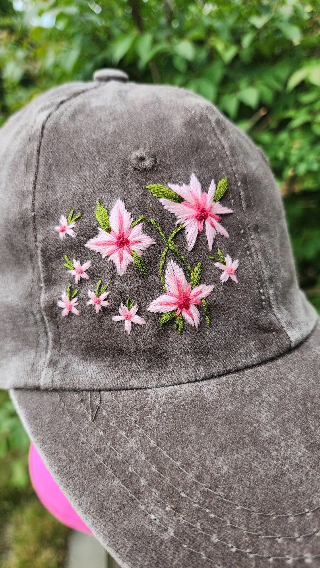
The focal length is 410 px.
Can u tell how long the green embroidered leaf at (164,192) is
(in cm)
~1.6cm

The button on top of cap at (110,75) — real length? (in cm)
~1.9cm

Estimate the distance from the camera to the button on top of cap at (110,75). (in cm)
~22.5cm

